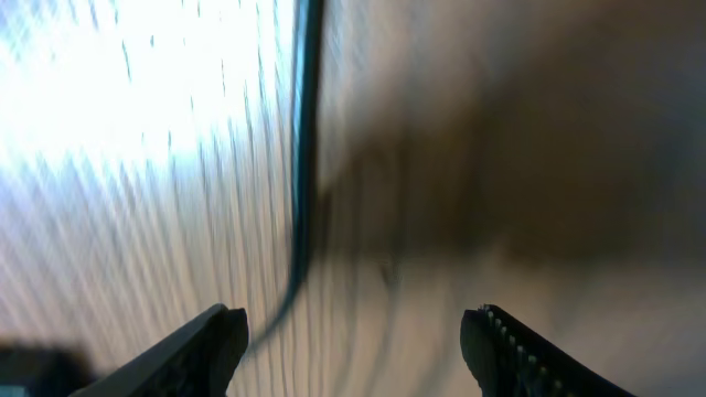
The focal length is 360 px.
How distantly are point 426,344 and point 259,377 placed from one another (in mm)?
73

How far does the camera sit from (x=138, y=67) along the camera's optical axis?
8.9 cm

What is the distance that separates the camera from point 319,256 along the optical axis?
11.7cm

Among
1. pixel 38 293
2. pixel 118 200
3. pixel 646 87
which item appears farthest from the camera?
pixel 38 293

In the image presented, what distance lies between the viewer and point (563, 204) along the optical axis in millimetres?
104

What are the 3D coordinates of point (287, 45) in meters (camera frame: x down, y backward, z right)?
(-0.036, -0.085, -0.016)

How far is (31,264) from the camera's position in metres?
0.125

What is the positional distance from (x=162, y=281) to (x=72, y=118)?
60mm

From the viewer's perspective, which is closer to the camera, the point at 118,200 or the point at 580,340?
the point at 118,200

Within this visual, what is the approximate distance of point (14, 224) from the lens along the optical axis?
11.6 cm

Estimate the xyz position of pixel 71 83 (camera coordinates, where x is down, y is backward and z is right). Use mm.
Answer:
(-30, -91, -73)

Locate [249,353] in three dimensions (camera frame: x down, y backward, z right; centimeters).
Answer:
(6.3, -14.5, -4.3)

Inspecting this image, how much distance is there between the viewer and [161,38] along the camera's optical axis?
85 millimetres

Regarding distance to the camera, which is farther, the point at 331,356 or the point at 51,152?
the point at 331,356

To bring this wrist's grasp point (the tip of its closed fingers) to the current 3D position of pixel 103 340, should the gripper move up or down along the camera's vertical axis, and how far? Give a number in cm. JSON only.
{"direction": "down", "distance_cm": 2.4}

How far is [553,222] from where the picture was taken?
0.107 meters

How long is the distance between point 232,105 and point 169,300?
81mm

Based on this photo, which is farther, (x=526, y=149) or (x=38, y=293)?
(x=38, y=293)

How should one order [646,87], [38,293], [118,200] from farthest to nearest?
[38,293]
[118,200]
[646,87]

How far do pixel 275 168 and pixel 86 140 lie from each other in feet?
0.175

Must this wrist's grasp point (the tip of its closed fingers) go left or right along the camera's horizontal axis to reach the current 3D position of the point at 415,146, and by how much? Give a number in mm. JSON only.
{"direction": "right", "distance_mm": 17}

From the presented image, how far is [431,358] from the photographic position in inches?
5.57

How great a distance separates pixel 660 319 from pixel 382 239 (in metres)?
0.105

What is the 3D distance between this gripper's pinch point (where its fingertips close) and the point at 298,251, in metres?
0.032

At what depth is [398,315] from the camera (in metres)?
0.130

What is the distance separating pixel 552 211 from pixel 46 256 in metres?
0.166

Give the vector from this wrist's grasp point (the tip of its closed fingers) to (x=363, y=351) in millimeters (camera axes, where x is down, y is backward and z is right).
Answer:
(26, -46, 4)
